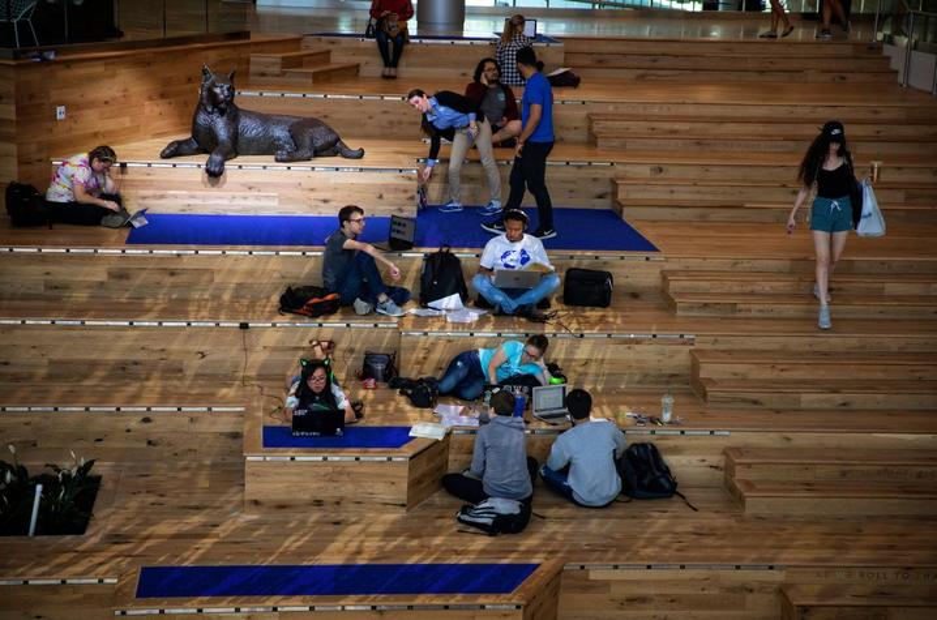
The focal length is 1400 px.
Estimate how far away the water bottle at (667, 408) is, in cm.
971.1
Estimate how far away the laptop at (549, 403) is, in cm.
950.8
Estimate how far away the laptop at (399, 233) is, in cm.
1093.8
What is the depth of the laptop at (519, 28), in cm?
1498.8
